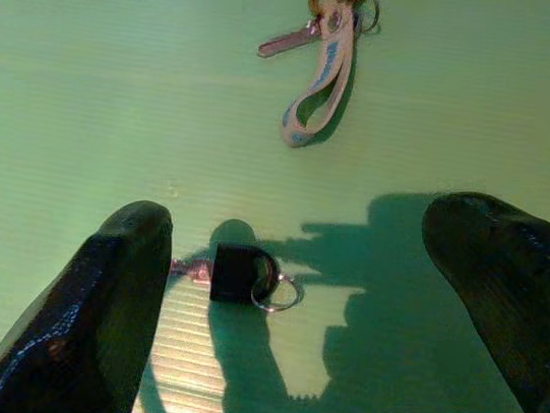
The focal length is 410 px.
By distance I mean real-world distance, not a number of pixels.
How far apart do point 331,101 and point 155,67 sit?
70 mm

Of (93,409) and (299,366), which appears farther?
(299,366)

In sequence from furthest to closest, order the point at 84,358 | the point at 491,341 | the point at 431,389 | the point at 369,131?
the point at 369,131 > the point at 431,389 > the point at 491,341 > the point at 84,358

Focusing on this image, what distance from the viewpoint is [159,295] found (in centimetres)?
9.2

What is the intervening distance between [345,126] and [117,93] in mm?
86

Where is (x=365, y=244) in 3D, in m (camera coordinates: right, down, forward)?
(0.029, 0.012, 0.131)

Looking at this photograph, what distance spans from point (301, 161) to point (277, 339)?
0.191 feet

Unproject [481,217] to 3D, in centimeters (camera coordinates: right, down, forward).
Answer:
(4.1, 0.2, 8.2)

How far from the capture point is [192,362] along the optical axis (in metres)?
0.123

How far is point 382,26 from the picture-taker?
6.14 inches

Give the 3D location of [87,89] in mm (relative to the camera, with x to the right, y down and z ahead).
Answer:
(-71, -45, 154)

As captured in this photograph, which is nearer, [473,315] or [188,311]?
[473,315]

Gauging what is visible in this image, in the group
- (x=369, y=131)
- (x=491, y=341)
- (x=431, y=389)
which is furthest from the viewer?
(x=369, y=131)

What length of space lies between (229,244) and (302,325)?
3.4 cm

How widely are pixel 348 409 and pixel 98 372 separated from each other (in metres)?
0.078

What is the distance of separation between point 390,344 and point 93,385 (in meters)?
0.085

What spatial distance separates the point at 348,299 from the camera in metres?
0.126

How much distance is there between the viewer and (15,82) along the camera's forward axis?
15.7 centimetres

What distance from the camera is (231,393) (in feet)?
0.394

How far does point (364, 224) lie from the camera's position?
0.437ft

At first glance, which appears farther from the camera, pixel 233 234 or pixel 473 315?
pixel 233 234

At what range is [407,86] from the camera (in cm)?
14.7

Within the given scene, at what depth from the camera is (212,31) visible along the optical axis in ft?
0.525
